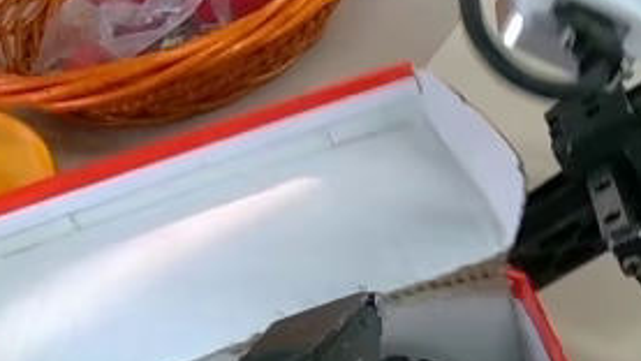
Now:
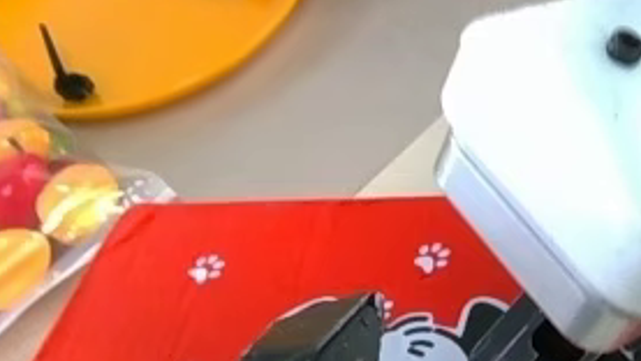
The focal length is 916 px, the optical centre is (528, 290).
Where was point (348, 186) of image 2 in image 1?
out of view
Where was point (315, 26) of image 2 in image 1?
hidden
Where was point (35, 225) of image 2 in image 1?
out of view
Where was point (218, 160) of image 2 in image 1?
out of view
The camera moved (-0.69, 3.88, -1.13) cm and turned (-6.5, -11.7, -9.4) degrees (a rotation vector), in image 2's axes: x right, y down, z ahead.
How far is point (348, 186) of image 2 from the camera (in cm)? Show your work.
Match in image 1: out of view, so can't triangulate
Depth by eye: about 39.0 cm
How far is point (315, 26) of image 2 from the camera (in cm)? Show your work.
Match in image 1: hidden, so can't triangulate
Depth by eye: about 46.0 cm
